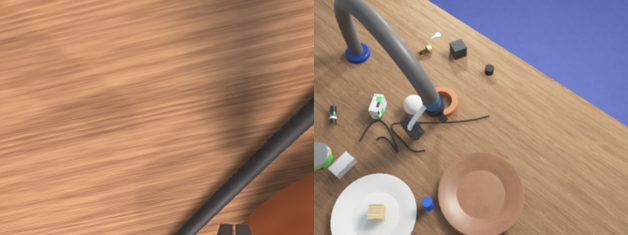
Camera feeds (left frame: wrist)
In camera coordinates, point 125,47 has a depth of 0.096m.
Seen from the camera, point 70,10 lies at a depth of 0.092m.
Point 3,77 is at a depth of 0.105m.
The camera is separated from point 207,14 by 0.089m.
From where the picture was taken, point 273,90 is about 0.099m away.
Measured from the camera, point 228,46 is 0.093m away.
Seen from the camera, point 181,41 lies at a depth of 0.094m.
